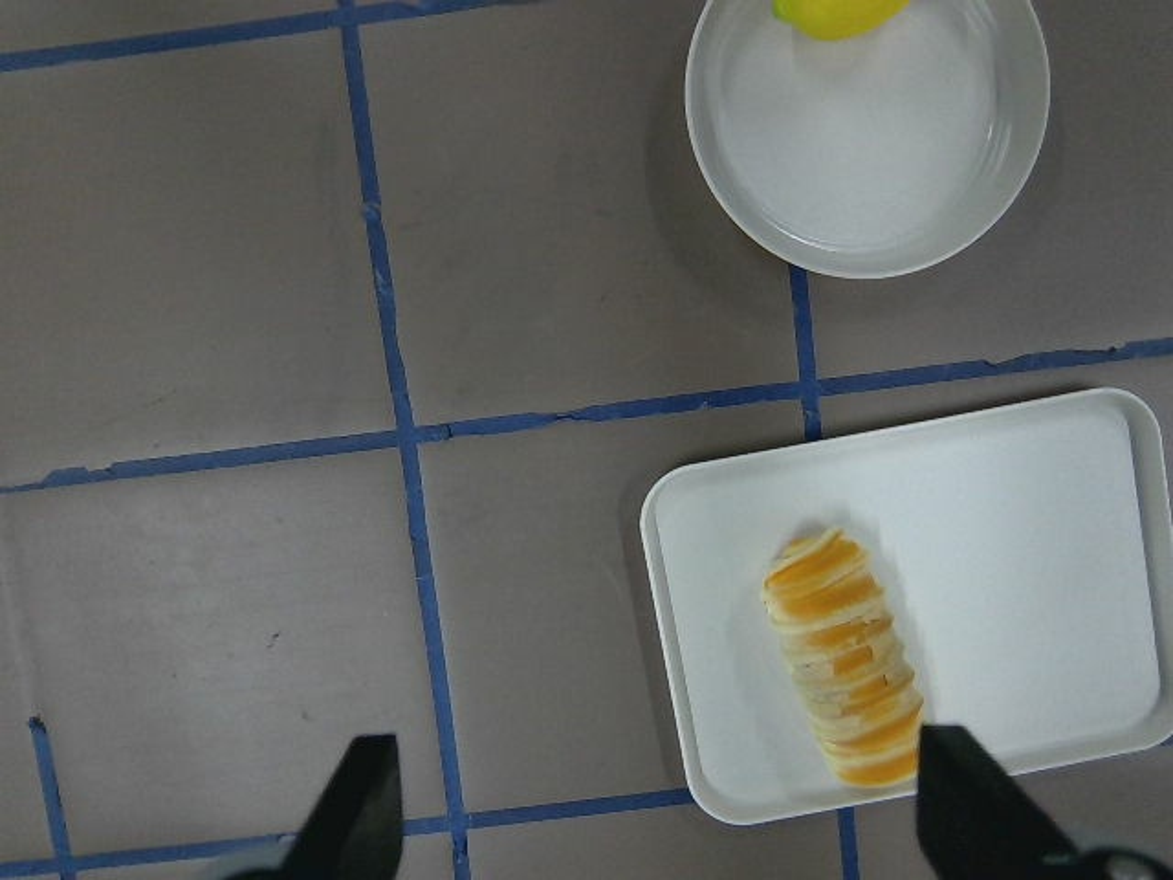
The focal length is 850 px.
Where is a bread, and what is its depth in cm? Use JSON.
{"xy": [853, 677], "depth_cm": 46.8}
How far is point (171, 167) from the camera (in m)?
0.483
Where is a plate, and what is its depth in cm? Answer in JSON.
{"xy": [866, 156], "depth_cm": 48.1}
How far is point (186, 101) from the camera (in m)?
0.479
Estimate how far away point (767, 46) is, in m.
0.474
